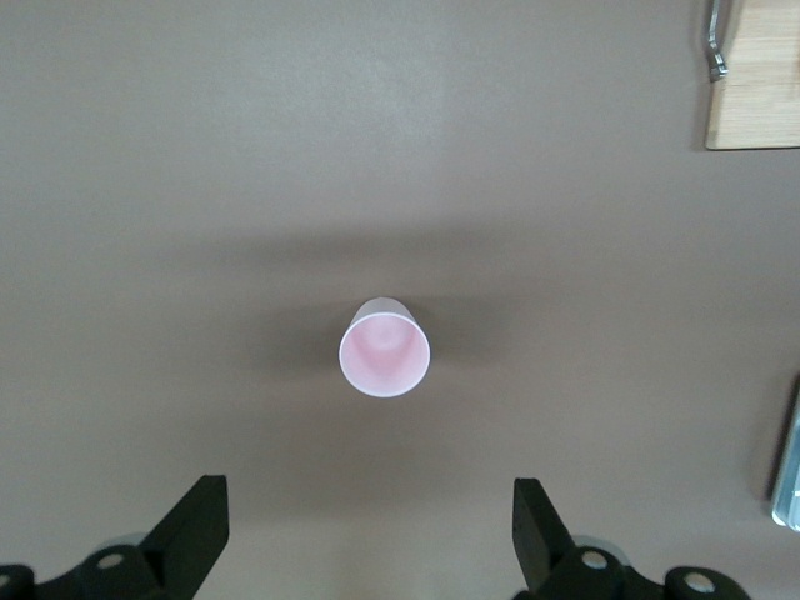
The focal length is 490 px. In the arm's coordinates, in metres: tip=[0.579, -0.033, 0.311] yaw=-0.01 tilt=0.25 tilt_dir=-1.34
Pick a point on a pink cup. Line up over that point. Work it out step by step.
Pink cup: at (384, 348)
Spot straight below the gripper: (372, 264)
Error right in the image ~ 0.009 m
Error up in the image ~ -0.085 m
Image right, in the arm's axes = (cos(yaw), sin(yaw)) = (cos(-0.01), sin(-0.01)) = (1.000, -0.010)
Image up, in the arm's axes = (-sin(yaw), cos(yaw)) = (0.010, 1.000)
Move = error right * image right + error up * image up = 0.009 * (1.000, -0.010) + (-0.085) * (0.010, 1.000) = (0.008, -0.085) m
New position = tip + move = (0.579, -0.033) + (0.008, -0.085) = (0.587, -0.118) m
Length of the move = sqrt(0.008**2 + (-0.085)**2) = 0.085 m
Lined up before the move (within 0.02 m)? 0.085 >= 0.02, so no
